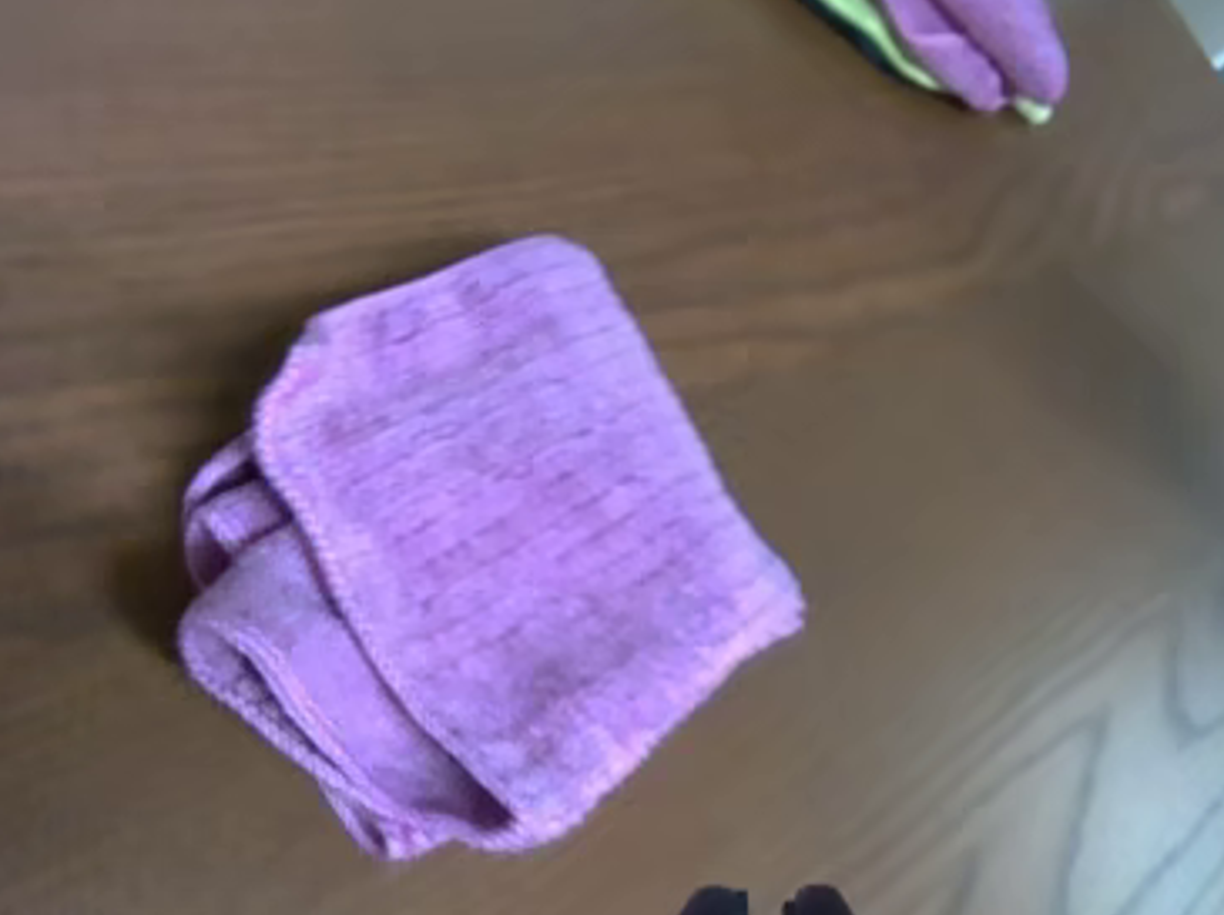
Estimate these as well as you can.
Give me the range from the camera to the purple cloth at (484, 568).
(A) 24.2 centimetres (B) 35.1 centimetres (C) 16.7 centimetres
A
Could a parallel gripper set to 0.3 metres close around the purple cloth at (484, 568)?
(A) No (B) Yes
B
